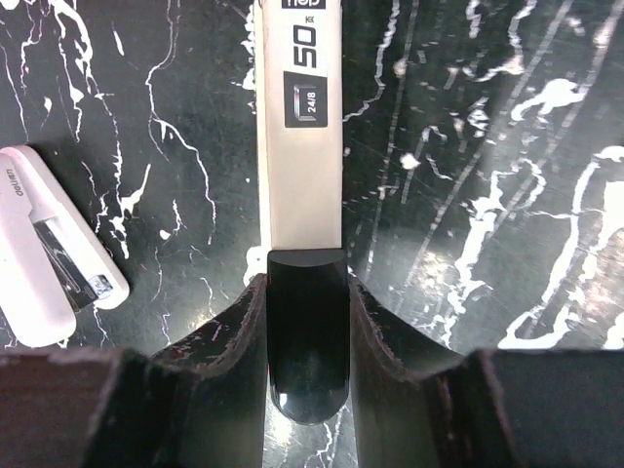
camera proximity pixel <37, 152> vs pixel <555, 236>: pixel <555, 236>
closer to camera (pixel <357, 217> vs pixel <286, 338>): pixel <286, 338>
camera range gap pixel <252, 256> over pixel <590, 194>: 2.2 inches
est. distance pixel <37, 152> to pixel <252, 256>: 5.5 inches
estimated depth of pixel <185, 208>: 7.9 inches
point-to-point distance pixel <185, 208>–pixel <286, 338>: 5.2 inches
